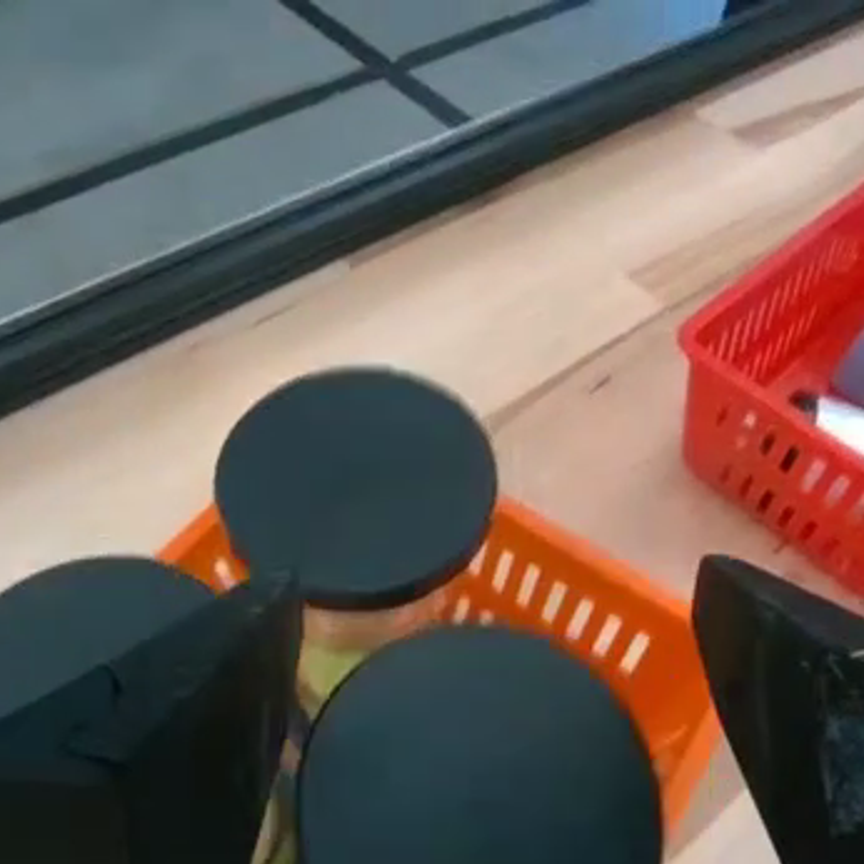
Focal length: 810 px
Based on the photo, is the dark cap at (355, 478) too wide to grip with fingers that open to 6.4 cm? nope
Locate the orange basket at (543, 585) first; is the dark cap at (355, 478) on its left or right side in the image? left
